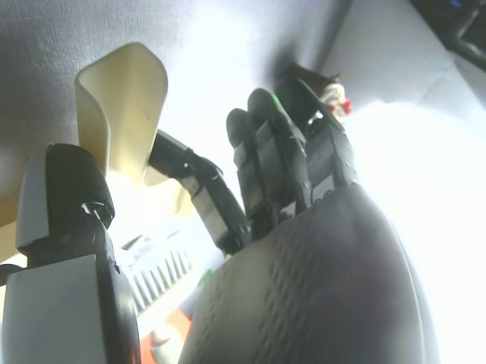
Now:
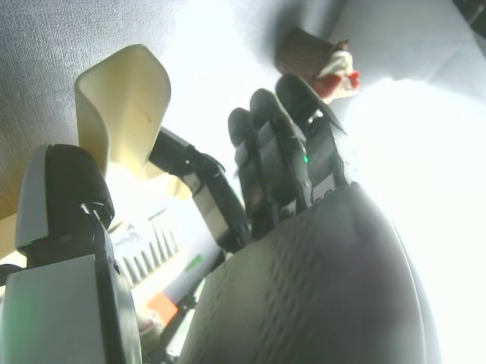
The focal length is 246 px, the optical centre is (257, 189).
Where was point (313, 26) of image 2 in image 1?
[308, 59]
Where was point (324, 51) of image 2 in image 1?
[319, 84]
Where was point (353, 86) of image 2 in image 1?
[346, 113]
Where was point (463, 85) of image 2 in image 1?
[449, 105]
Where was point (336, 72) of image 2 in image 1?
[330, 102]
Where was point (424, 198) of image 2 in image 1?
[423, 209]
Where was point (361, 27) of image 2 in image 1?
[352, 57]
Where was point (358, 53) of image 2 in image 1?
[351, 79]
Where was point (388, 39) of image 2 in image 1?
[377, 67]
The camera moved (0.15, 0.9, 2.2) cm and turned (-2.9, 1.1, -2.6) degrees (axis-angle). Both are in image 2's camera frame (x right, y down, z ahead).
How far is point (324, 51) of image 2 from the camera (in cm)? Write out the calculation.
Match in image 1: (319, 84)
Lens distortion: small
Without the rotation = (319, 84) rotated by (2.9, -1.1, 2.6) degrees = (320, 72)
Shift in y = 72 - 51 = 21 px
Pixels from centre = 72 - 189 = -117 px
Depth = (focal length * move down - pixels from centre * move ahead) / shift = (246 * 0.9 - (-117) * 2.2) / 21 = (221.4 - (-257.4)) / 21 = 478.8 / 21 = 22.8 cm
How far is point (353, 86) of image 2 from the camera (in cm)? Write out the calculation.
Match in image 1: (346, 113)
Lens distortion: small
Without the rotation = (346, 113) rotated by (2.9, -1.1, 2.6) degrees = (346, 104)
Shift in y = 104 - 86 = 18 px
Pixels from centre = 104 - 189 = -85 px
Depth = (focal length * move down - pixels from centre * move ahead) / shift = (246 * 0.9 - (-85) * 2.2) / 18 = (221.4 - (-187)) / 18 = 408.4 / 18 = 22.7 cm
